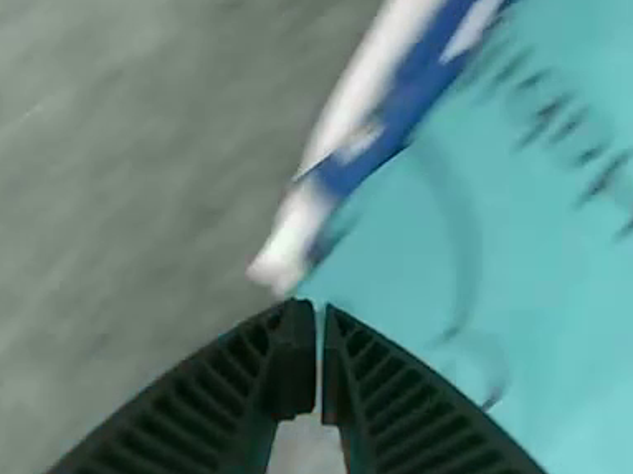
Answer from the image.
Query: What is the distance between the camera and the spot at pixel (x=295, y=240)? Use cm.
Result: 21.4 centimetres
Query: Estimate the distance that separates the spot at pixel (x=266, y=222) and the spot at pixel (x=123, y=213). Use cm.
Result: 4.3 centimetres
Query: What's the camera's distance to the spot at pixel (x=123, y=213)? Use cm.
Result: 22.9 centimetres
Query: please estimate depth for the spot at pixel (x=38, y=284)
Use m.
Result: 0.233 metres
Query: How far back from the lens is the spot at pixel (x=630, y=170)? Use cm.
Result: 18.4 centimetres
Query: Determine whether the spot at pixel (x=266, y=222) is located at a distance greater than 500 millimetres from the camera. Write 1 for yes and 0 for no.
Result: 0
